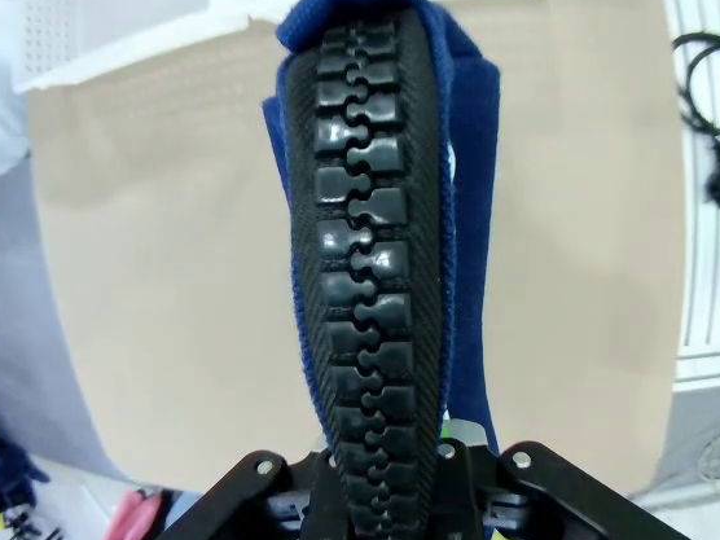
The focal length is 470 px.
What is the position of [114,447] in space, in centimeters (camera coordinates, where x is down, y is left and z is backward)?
(20.9, 29.0, -47.5)

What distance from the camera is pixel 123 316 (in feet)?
1.380

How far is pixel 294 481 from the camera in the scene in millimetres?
106

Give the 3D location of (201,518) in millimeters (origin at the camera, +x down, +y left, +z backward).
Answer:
(53, 34, -87)

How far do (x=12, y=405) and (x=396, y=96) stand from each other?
8.960 feet

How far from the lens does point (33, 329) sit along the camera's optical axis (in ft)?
5.656

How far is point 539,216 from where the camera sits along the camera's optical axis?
1.055 ft

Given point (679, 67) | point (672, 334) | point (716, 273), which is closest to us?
point (672, 334)

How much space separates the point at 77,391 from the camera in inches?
68.85

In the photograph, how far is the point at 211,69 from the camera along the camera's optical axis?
0.343 meters

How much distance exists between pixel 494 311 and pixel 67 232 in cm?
40.9

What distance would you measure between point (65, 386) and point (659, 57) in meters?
2.243

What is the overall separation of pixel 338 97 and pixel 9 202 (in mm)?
2130

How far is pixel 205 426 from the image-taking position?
17.01 inches

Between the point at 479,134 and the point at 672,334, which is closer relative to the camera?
the point at 479,134

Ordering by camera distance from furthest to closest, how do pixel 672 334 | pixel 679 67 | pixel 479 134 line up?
pixel 679 67
pixel 672 334
pixel 479 134

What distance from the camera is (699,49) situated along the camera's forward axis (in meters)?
0.361

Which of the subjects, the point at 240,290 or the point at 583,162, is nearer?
the point at 583,162

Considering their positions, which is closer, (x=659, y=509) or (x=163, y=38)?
(x=163, y=38)

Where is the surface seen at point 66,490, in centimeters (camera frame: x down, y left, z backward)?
(122.0, 162.9, -204.6)

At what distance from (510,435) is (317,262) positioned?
35.7 centimetres

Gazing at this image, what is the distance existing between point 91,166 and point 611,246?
455 mm

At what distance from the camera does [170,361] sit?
421 millimetres
